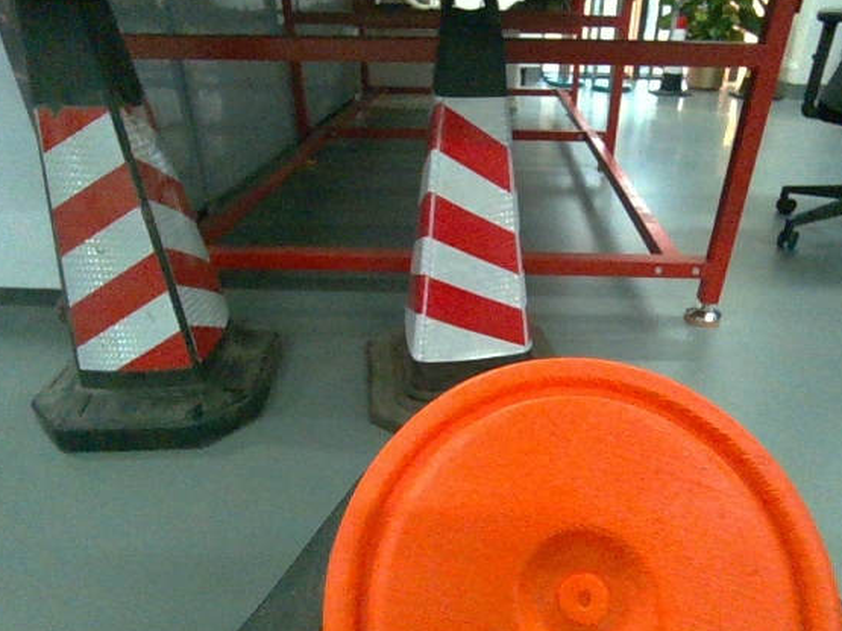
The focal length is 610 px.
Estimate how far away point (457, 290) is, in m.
0.98
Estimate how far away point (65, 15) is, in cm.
78.4
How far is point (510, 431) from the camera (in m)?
0.06
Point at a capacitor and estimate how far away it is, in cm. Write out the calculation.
Pixel: (586, 542)
Edge pixels: (337, 533), (818, 533)
Apparent span = 818 - 337 = 481 px
Physical span: about 5.0 cm
Depth = focal length * physical span / apparent span = 610 * 5.0 / 481 = 6.3 cm
